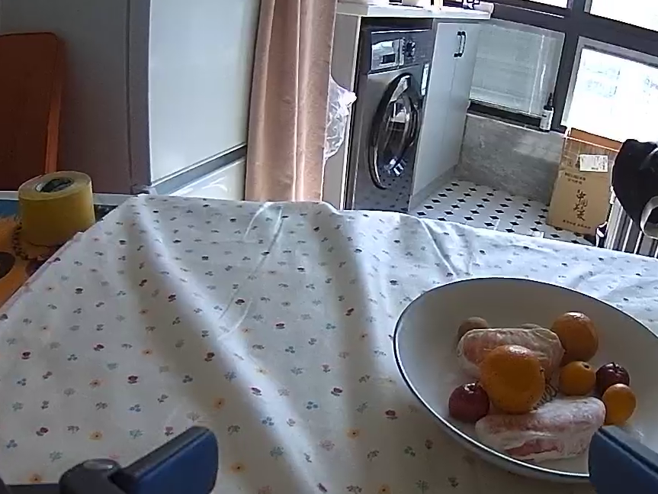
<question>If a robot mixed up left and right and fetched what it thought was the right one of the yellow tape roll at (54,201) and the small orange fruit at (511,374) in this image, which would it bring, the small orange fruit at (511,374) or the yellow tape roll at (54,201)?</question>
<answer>The yellow tape roll</answer>
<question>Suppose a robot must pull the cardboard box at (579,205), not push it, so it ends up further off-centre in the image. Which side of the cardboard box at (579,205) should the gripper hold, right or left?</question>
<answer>Right</answer>
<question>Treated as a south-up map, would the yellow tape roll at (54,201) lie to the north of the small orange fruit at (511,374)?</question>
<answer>No</answer>
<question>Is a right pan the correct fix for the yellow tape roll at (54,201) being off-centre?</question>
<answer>No</answer>
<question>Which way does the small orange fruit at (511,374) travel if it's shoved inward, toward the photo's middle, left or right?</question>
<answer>Left</answer>
